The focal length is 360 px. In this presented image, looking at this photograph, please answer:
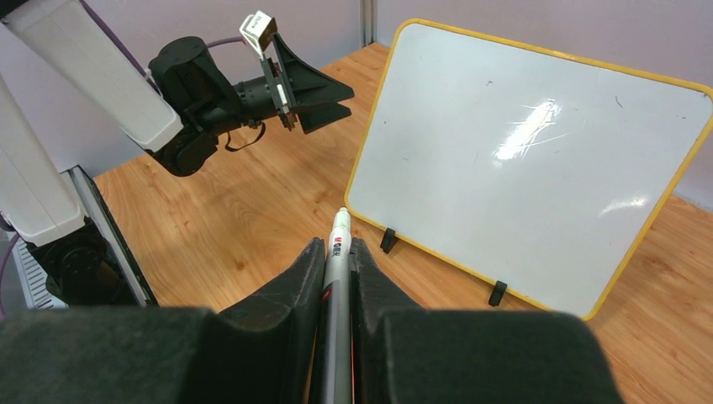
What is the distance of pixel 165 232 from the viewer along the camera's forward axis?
0.567 m

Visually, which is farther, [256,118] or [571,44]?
[571,44]

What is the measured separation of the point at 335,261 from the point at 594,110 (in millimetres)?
380

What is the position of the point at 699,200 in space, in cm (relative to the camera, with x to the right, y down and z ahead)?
(54.3, 0.2, 56.2)

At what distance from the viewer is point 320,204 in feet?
1.930

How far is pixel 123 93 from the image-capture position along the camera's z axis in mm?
364

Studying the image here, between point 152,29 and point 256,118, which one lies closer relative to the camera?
point 256,118

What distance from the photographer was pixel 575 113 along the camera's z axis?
1.276 ft

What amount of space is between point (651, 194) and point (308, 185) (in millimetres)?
456

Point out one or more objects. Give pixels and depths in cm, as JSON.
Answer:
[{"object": "grey marker", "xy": [339, 252], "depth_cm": 13.9}]

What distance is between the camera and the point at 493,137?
43.5 centimetres

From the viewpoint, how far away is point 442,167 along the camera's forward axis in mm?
473

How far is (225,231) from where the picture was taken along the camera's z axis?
0.563m

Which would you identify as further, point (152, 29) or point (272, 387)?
point (152, 29)

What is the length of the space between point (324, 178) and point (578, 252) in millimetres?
389

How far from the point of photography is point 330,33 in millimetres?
878

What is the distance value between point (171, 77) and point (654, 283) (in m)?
0.660

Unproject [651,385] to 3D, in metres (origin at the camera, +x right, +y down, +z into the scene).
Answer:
(0.334, 0.208, 0.401)
